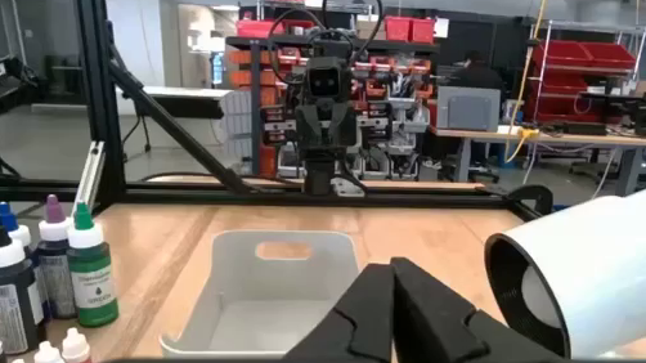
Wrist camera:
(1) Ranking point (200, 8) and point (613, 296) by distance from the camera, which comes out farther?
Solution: point (200, 8)
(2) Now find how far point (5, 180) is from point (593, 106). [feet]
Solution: 14.5 feet
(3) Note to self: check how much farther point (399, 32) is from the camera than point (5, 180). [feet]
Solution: 4.7 feet
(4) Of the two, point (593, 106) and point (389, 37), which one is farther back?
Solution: point (593, 106)
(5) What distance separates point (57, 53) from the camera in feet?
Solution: 13.5 feet
